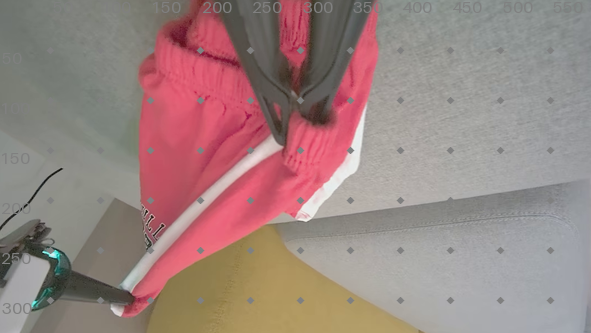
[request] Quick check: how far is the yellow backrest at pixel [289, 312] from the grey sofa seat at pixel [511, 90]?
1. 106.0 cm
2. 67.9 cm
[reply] 2
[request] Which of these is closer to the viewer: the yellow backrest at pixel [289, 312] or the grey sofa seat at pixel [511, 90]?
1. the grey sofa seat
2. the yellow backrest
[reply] 1
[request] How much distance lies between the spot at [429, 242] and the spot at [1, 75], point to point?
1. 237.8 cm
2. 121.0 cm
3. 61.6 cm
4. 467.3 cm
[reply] 3
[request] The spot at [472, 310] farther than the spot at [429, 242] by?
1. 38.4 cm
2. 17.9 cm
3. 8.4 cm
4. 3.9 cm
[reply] 2
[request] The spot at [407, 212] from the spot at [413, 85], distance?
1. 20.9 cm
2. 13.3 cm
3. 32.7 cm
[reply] 3
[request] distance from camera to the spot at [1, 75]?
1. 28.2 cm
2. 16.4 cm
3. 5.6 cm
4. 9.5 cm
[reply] 1
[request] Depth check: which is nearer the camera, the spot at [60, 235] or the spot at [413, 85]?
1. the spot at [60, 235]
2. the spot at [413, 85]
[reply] 2
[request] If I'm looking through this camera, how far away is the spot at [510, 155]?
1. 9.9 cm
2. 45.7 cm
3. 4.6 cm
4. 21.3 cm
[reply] 4
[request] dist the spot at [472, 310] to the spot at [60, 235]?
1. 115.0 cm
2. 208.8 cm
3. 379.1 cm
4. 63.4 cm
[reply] 1
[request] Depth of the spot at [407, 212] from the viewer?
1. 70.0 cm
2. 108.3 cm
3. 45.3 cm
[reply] 3
